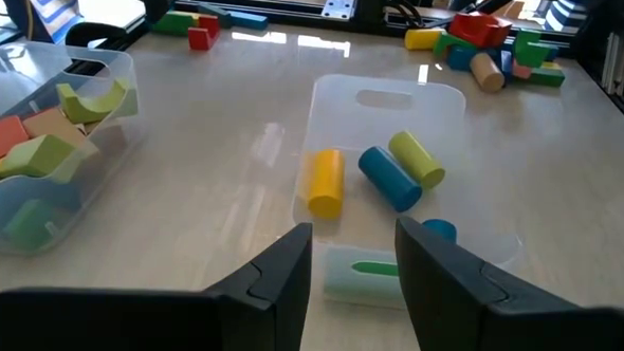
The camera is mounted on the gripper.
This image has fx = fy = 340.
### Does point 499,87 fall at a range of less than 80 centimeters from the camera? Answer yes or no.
Yes

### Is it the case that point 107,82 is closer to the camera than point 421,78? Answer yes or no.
Yes

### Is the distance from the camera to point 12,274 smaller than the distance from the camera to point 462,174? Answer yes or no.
Yes

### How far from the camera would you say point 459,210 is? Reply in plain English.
I'd estimate 32.0 centimeters.

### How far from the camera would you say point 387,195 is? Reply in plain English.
30.2 centimeters, roughly.

